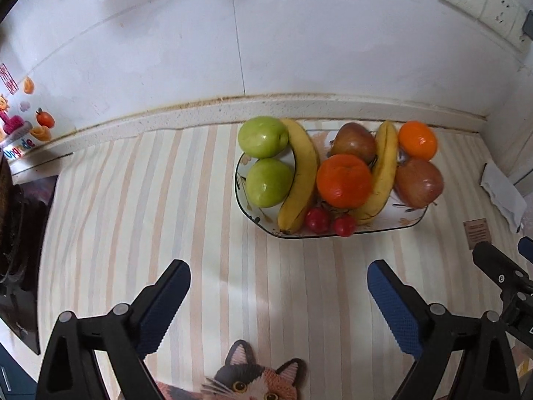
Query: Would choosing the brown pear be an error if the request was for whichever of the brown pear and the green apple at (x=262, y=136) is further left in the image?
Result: Yes.
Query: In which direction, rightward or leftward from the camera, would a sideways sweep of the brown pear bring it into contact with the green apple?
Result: Leftward.
